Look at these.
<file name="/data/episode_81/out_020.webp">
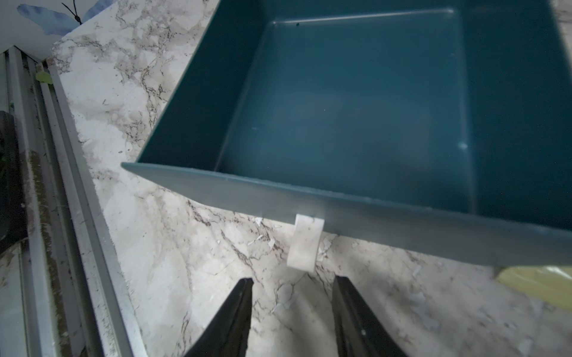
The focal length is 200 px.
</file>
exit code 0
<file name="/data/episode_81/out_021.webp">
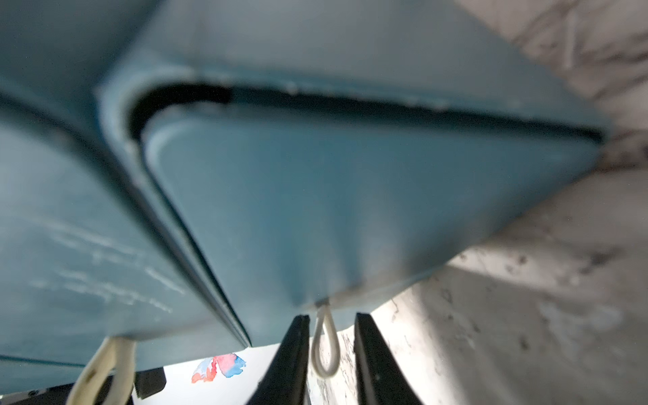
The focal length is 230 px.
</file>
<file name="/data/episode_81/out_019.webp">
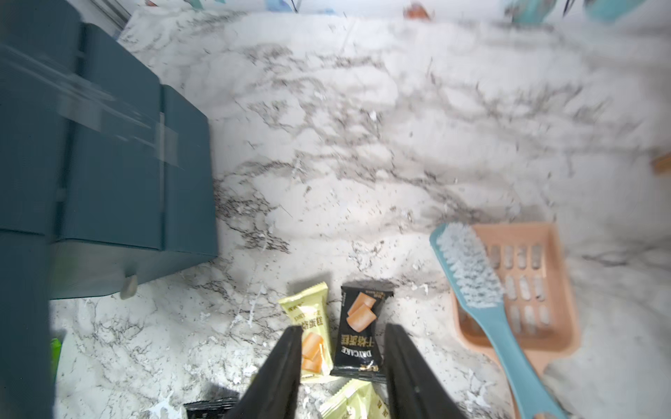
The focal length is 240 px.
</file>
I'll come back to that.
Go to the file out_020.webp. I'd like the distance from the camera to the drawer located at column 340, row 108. 16.1cm
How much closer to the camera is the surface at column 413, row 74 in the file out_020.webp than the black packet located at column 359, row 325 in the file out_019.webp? 5.4cm
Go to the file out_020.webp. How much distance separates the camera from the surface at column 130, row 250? 15.4cm
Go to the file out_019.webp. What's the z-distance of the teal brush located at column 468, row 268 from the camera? 19.1cm
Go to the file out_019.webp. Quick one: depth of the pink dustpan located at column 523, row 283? 21.1cm
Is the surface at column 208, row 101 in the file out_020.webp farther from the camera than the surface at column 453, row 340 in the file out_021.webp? Yes
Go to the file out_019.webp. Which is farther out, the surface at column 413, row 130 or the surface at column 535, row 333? The surface at column 413, row 130
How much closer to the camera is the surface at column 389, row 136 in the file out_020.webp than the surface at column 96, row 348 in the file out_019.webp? 16.8cm
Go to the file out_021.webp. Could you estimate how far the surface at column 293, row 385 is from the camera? 6.6cm
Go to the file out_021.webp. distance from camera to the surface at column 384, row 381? 6.3cm
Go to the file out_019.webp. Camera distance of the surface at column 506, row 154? 24.2cm
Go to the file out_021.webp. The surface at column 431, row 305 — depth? 9.0cm
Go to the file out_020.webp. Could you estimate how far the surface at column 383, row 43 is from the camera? 17.7cm
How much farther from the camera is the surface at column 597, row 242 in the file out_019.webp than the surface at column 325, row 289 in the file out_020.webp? 8.8cm
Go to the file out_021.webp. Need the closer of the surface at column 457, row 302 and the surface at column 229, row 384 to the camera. The surface at column 457, row 302
